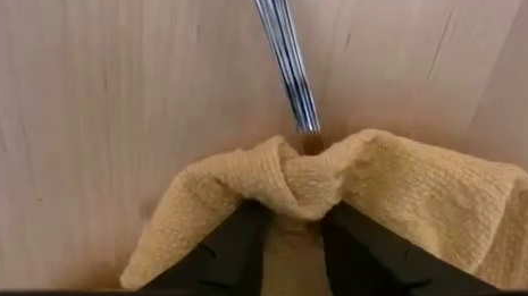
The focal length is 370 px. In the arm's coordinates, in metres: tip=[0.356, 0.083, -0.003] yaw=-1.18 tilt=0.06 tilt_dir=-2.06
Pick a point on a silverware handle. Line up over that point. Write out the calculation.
Silverware handle: at (277, 36)
Going straight down, the gripper lands at: (294, 222)
Offset right in the picture ≈ -0.006 m
Offset up in the picture ≈ 0.052 m
Picture right, in the arm's axes = (cos(yaw), sin(yaw)) = (cos(-1.18), sin(-1.18)) = (0.381, -0.925)
Picture up, in the arm's axes = (-sin(yaw), cos(yaw)) = (0.925, 0.381)
Move = offset right × picture right + offset up × picture up = -0.006 × (0.381, -0.925) + 0.052 × (0.925, 0.381) = (0.046, 0.025) m
New position = tip + move = (0.356, 0.083) + (0.046, 0.025) = (0.402, 0.108) m
Distance to move = √(0.046² + 0.025²) = 0.052 m
Lined up to begin with (within 0.02 m)? 0.052 ≥ 0.02, so no
